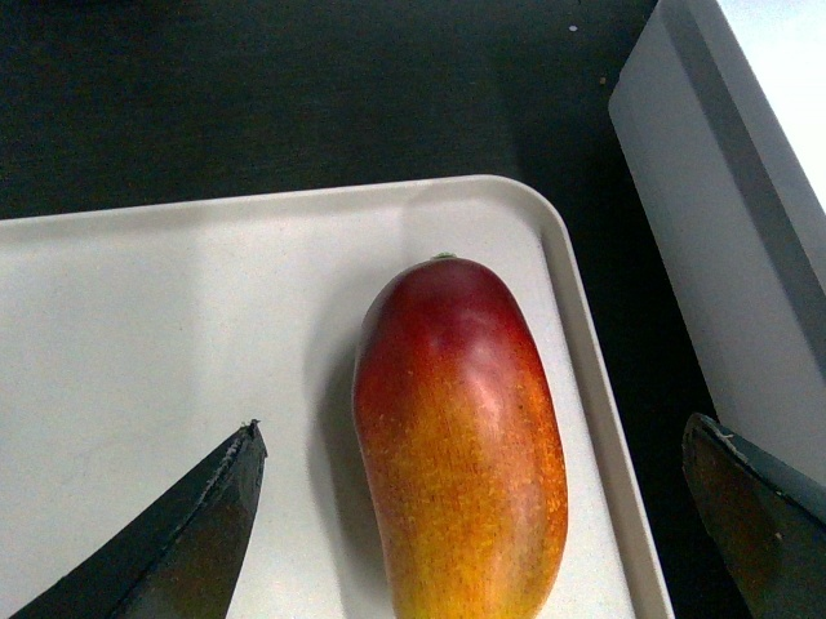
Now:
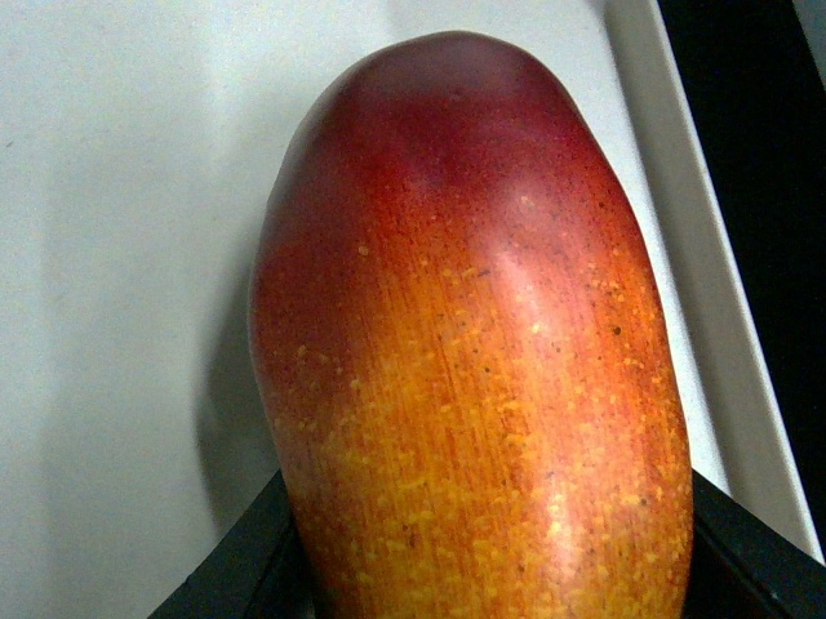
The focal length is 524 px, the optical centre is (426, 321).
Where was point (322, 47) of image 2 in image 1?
[348, 268]
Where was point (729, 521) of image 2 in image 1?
on the gripper
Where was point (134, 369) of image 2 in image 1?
hidden
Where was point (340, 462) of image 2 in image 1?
moved
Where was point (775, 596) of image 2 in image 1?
on the gripper
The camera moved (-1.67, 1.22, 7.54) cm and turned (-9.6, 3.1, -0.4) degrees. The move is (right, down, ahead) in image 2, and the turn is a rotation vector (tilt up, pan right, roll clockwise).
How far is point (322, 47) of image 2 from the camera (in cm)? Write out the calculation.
In image 1: (348, 268)
Lens distortion: small
Without the rotation = (348, 268) rotated by (9.6, -3.1, 0.4) degrees = (316, 175)
Disparity in y = 175 - 47 = 128 px
Pixels from centre = 175 - 321 = -146 px
Depth = (focal length · move down - pixels from centre · move ahead) / disparity = (524 · 1.22 - (-146) · 7.54) / 128 = (639.28 - (-1100.84)) / 128 = 1740.12 / 128 = 13.6 cm
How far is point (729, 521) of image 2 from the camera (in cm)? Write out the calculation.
In image 1: it moves with the camera, so can't triangulate
Depth by eye ≈ 7.1 cm
